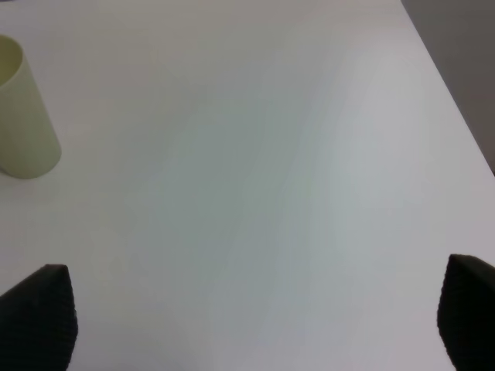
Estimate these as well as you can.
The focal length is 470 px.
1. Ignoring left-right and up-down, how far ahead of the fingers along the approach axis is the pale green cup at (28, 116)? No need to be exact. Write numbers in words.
eleven inches
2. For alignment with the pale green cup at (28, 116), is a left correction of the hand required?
yes
